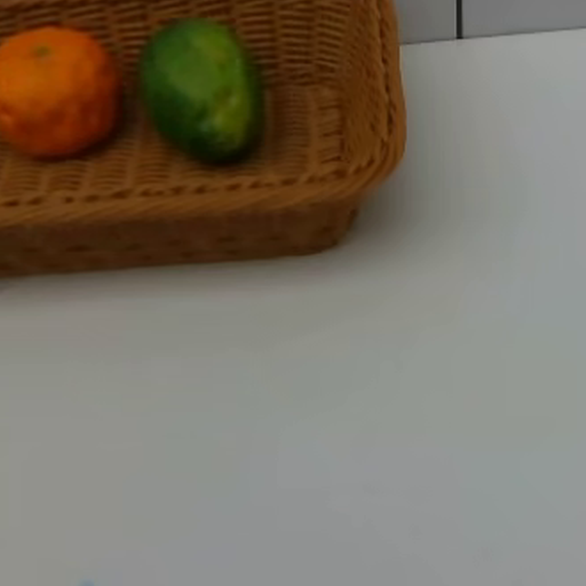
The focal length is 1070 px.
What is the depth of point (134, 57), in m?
0.625
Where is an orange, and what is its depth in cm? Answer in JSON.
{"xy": [52, 82], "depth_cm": 57.0}
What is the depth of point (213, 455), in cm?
45.4
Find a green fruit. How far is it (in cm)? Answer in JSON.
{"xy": [201, 86], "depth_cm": 55.6}
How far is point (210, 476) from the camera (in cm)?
44.7
